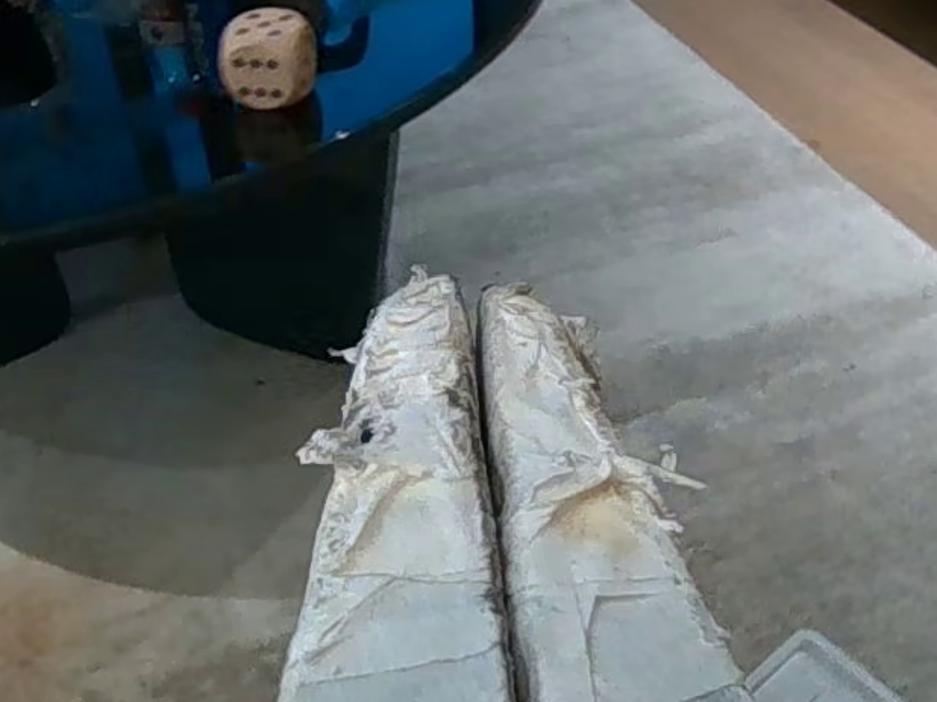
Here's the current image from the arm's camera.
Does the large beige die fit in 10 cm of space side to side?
Yes
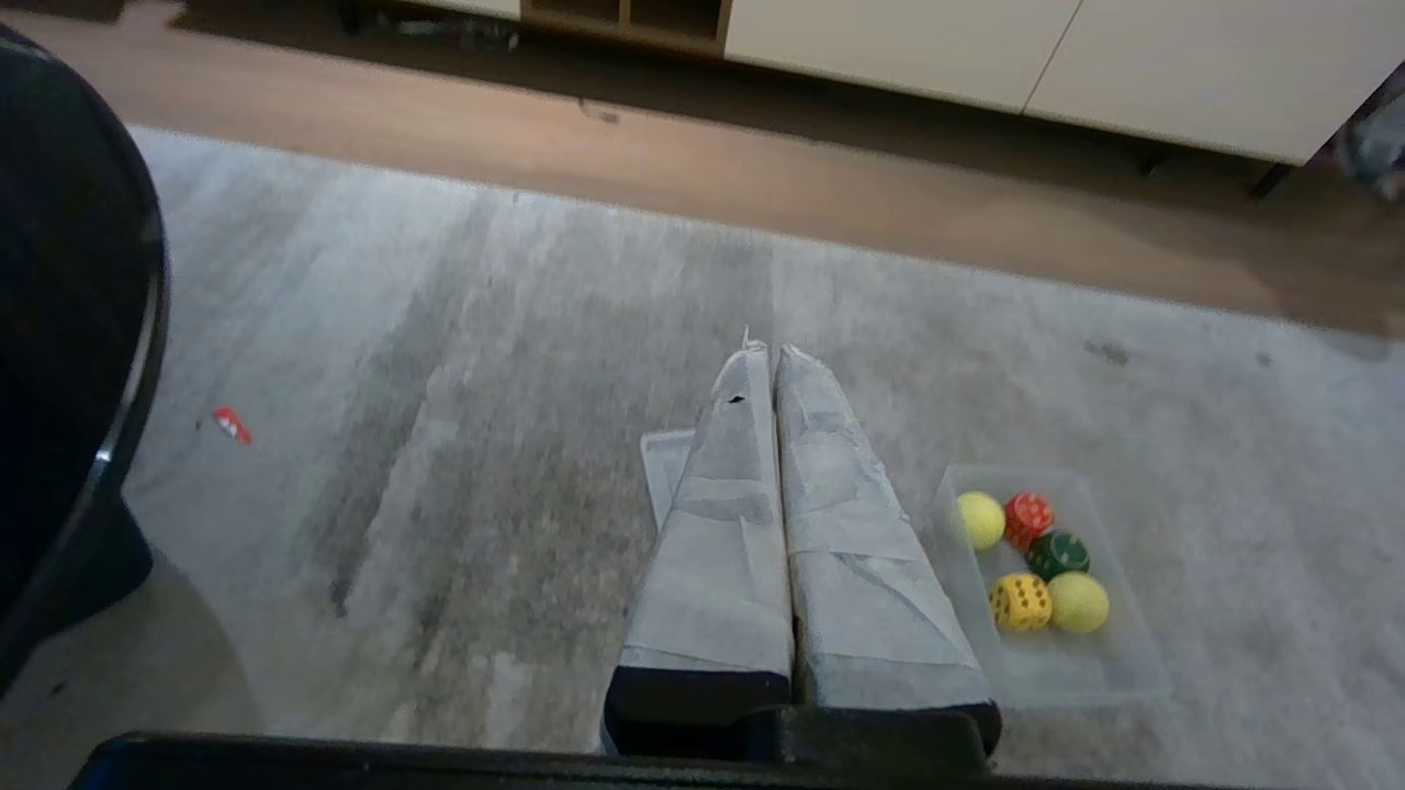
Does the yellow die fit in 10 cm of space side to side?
Yes
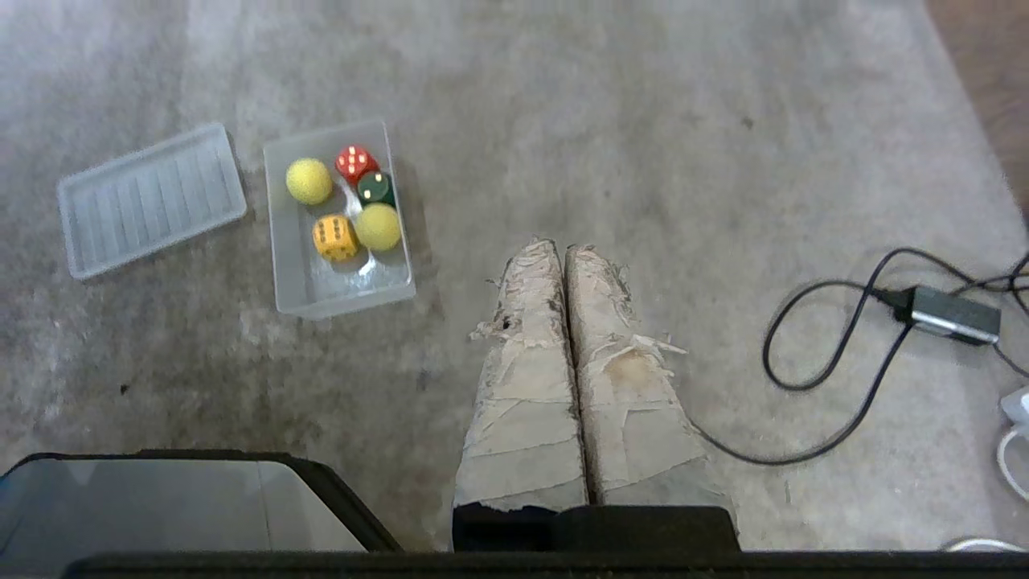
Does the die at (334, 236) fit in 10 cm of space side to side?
Yes
